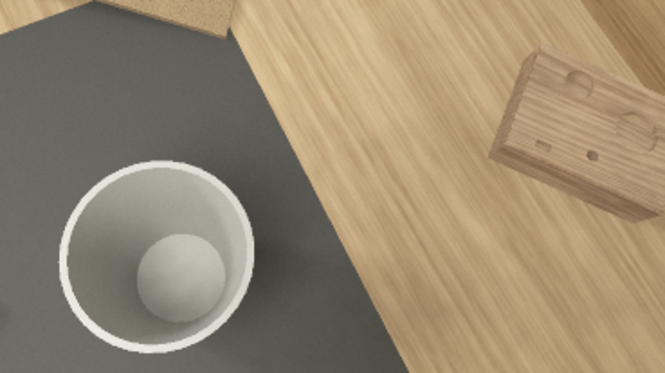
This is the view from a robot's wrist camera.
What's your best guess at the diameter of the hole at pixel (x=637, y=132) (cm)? 3 cm
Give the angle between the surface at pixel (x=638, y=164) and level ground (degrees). 0°
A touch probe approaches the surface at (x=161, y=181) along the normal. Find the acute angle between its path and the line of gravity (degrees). 82°
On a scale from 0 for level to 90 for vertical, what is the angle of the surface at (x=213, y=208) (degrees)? 82°
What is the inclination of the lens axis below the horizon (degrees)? 72°
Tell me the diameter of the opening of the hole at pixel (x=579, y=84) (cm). 2 cm
